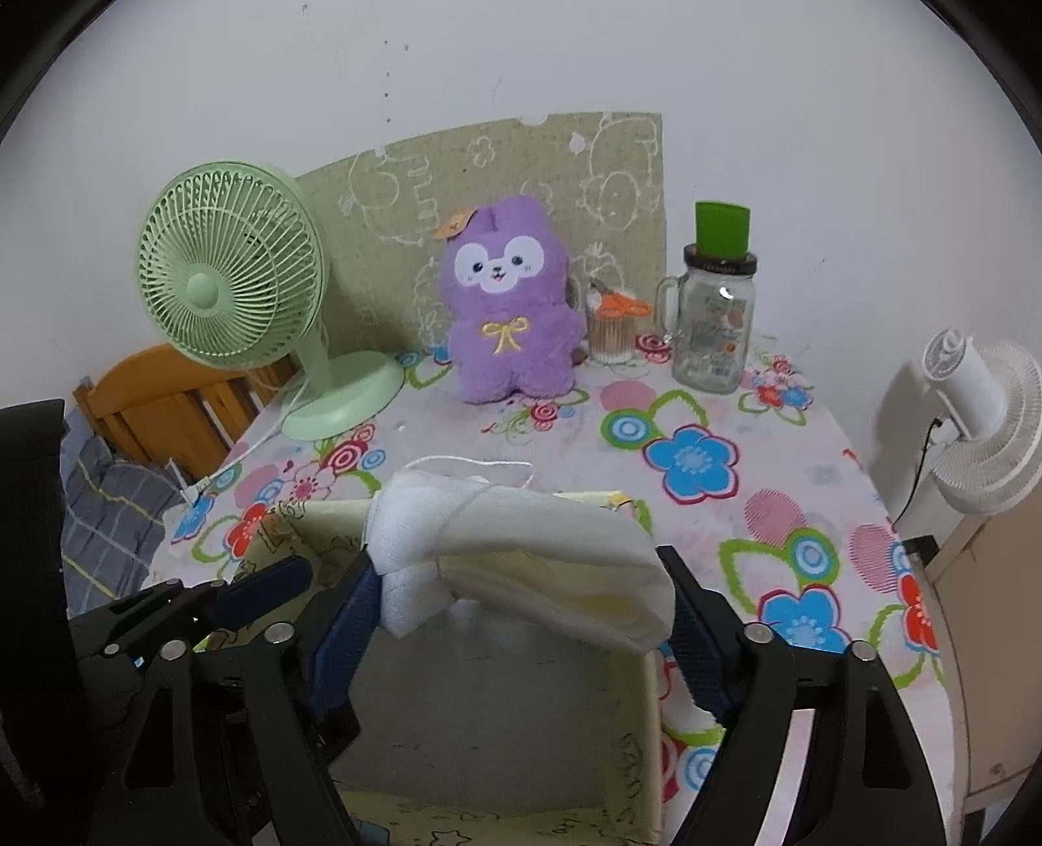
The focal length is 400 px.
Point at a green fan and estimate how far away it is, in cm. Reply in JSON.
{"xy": [233, 265], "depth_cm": 24.4}
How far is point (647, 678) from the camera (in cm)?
11.3
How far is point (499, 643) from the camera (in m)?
0.216
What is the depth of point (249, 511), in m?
0.342
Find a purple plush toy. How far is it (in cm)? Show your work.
Position in the image: (515, 333)
Endpoints: (449, 309), (565, 291)
Apparent size = √((565 − 449)² + (309 − 291)²) = 117 px
True size ≈ 11.9 cm
Depth = focal length × true size / apparent size = 400 × 11.9 / 117 = 40.7 cm
